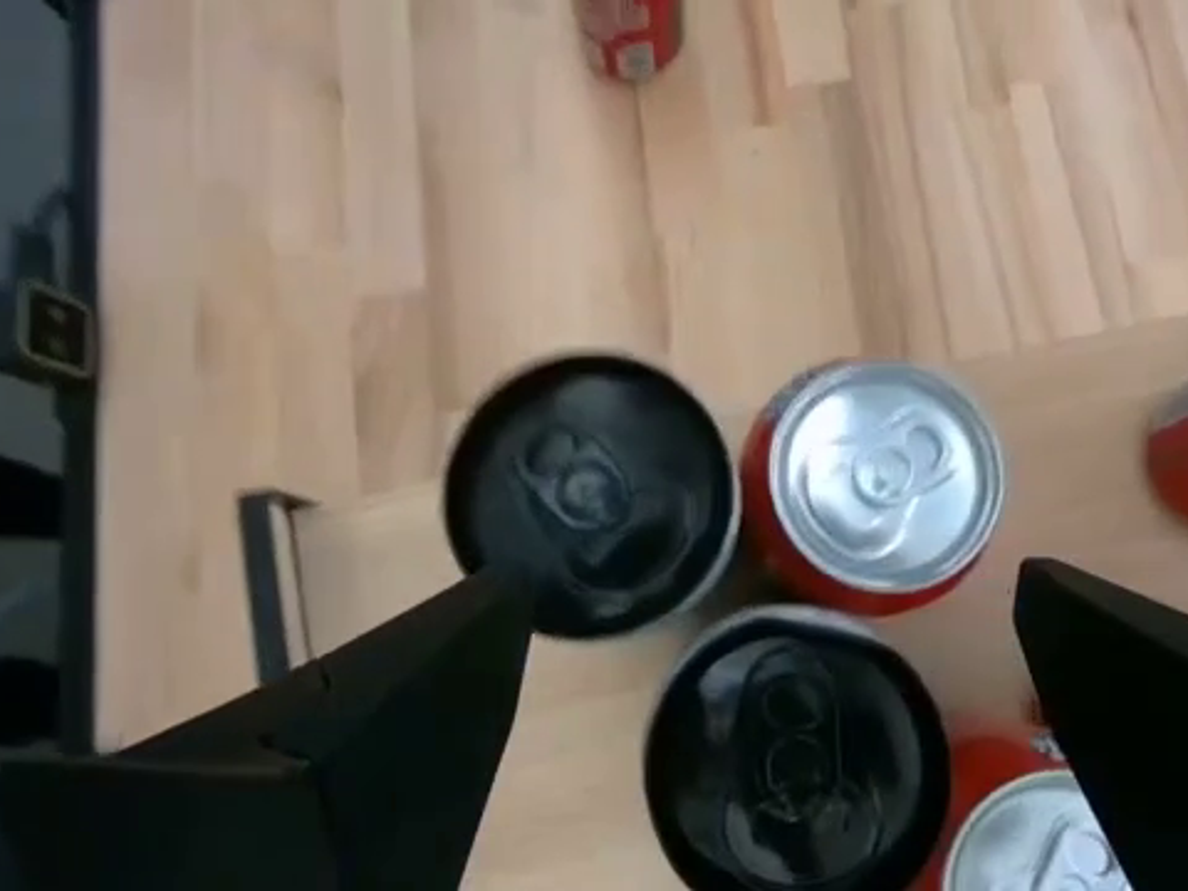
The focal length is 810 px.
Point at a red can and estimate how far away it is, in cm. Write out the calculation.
Pixel: (644, 48)
Edges: (585, 40), (681, 40)
Size in pixels = 681 - 585 = 96 px
Physical size: about 5.7 cm
Depth = focal length * physical size / size in pixels = 810 * 5.7 / 96 = 48.1 cm
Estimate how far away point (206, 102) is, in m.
0.496
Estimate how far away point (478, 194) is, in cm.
48.5
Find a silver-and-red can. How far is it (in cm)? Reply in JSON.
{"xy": [1023, 832], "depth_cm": 17.0}
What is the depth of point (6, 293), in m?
0.420
